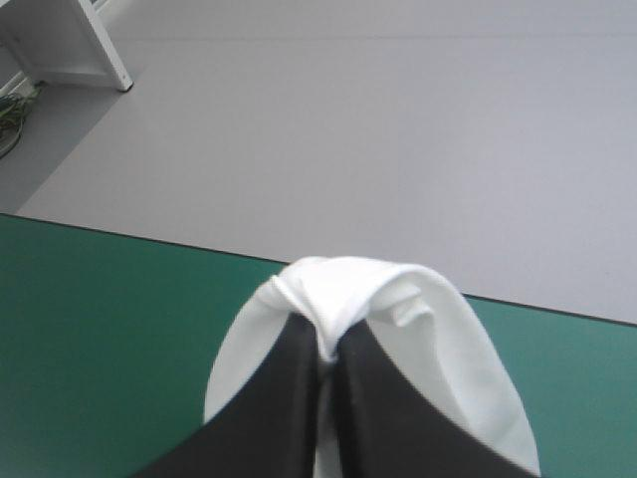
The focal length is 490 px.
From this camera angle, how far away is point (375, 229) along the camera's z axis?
329 millimetres

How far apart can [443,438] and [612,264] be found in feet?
0.852

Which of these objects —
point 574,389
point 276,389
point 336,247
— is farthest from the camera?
point 336,247

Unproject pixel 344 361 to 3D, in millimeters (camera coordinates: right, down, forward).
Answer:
(5, 28, 93)

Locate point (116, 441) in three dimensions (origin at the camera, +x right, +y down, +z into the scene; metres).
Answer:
(-0.106, 0.120, 0.263)

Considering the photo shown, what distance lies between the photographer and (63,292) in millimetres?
342

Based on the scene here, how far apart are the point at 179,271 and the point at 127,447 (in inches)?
4.43

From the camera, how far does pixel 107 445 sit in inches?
10.34

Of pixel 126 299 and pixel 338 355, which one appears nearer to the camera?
pixel 338 355

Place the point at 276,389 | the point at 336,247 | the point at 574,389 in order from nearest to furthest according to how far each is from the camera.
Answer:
the point at 276,389 → the point at 574,389 → the point at 336,247

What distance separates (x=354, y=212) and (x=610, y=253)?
156 mm

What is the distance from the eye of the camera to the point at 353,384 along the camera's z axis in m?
0.084

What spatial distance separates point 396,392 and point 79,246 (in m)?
0.347

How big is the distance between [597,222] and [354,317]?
25.4 cm

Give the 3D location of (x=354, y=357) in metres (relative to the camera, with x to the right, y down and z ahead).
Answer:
(0.007, 0.027, 0.094)

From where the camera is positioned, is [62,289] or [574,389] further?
[62,289]

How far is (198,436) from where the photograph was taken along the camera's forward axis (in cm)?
6.9

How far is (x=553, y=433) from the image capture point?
0.748ft

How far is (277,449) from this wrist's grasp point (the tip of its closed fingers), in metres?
0.058

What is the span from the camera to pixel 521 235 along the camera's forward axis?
0.305m

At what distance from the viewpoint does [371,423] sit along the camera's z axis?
7.2 centimetres

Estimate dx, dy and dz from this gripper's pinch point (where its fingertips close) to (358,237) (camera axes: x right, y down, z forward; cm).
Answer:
(2.6, -1.8, 20.6)

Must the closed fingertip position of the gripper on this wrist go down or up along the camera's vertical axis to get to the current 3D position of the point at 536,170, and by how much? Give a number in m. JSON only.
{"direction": "up", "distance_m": 0.063}

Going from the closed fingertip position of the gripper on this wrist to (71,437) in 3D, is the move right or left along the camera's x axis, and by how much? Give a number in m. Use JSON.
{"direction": "left", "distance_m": 0.135}

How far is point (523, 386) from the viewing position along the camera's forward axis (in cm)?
24.4

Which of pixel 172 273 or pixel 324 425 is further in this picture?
pixel 172 273

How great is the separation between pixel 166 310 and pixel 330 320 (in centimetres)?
23.7
